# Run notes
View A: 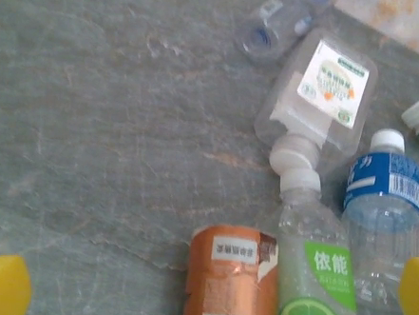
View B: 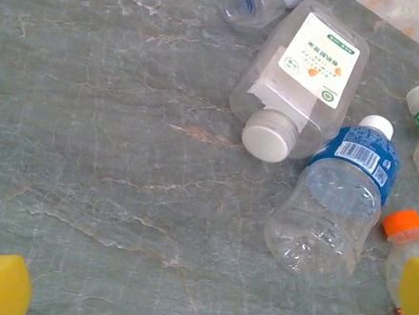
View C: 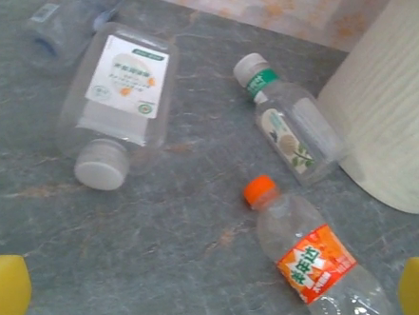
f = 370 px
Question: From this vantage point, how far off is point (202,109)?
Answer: about 42.1 cm

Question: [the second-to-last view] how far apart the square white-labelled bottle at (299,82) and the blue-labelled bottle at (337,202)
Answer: about 10.2 cm

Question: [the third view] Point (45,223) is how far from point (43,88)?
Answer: about 13.7 cm

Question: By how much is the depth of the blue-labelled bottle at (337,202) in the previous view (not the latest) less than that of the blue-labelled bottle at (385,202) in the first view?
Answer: 4.8 cm

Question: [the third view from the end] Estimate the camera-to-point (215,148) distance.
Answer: about 33.2 cm

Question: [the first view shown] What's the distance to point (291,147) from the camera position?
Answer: about 31.0 cm

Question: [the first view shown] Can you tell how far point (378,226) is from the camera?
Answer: about 28.7 cm

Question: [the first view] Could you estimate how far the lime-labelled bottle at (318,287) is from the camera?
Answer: about 24.4 cm

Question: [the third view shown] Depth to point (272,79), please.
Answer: about 42.3 cm

